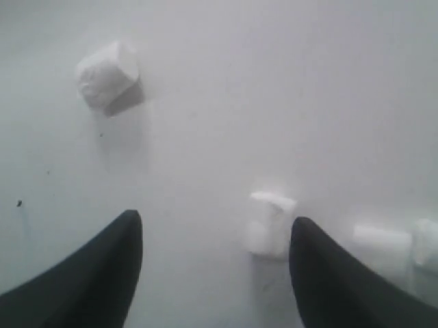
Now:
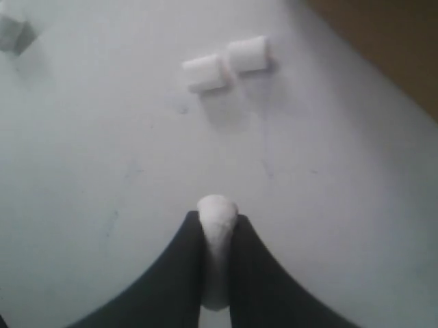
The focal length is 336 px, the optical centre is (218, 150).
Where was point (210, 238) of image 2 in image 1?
moved
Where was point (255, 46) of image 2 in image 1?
out of view
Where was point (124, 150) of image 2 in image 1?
[218, 299]
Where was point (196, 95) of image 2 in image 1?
hidden
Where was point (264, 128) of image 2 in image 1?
out of view
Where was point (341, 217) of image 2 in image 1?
out of view
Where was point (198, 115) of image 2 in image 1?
hidden
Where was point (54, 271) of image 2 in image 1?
out of view
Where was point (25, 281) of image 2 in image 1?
out of view
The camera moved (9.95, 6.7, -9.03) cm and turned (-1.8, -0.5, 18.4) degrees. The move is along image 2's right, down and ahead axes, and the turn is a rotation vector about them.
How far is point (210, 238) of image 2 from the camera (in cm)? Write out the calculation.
Same point in image 1: it moved, so can't triangulate
Estimated depth ≈ 10.0 cm
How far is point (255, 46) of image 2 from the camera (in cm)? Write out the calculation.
Same point in image 1: out of view, so can't triangulate
Estimated depth ≈ 22.7 cm
